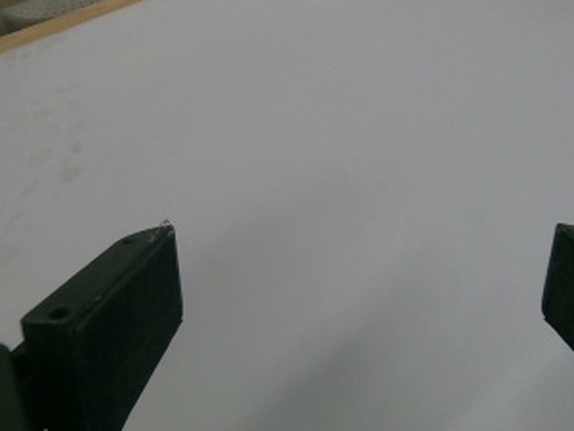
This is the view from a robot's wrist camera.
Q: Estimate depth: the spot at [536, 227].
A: 17 cm from the camera.
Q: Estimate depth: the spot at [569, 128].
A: 21 cm from the camera.
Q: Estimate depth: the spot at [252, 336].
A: 16 cm from the camera.
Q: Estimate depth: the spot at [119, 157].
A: 24 cm from the camera.
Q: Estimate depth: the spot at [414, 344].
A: 15 cm from the camera.
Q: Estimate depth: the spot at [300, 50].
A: 29 cm from the camera.
